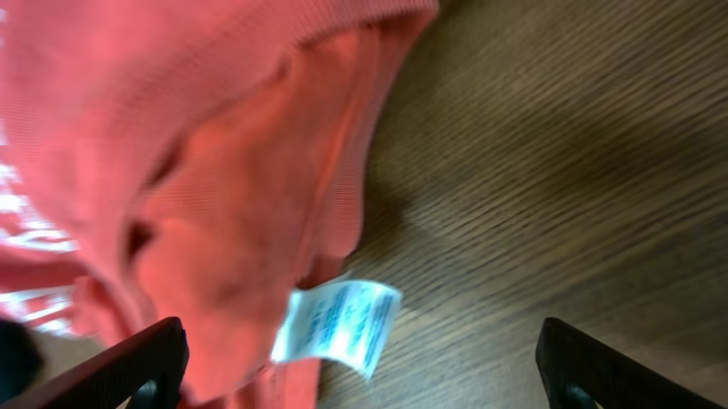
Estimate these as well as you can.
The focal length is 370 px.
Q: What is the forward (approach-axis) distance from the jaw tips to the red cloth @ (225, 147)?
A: The red cloth @ (225, 147): 0.027m.
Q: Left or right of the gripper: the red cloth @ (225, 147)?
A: Hmm, left.
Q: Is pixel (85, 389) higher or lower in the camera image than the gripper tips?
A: In the camera image, pixel (85, 389) appears lower than the gripper tips.
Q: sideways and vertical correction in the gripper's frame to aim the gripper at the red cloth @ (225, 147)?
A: You'd move 0.037m left and 0.042m up.
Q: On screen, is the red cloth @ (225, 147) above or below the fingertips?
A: The red cloth @ (225, 147) appears above the fingertips in the photo.
